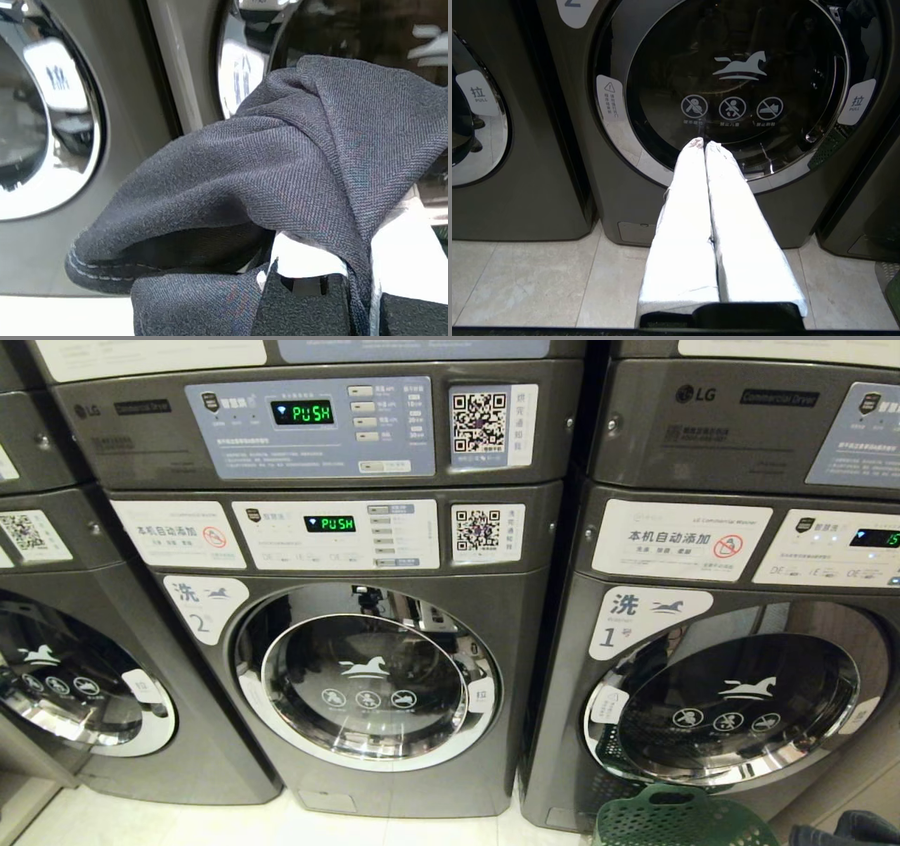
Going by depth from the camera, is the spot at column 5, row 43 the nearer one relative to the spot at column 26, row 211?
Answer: Yes
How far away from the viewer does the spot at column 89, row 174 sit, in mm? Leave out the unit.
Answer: 747
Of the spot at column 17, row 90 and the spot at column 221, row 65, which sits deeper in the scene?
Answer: spot at column 17, row 90
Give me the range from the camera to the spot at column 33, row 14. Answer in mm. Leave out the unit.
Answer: 589
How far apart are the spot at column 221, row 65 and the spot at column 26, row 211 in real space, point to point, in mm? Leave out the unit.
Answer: 462
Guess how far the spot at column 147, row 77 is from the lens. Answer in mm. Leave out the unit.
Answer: 647
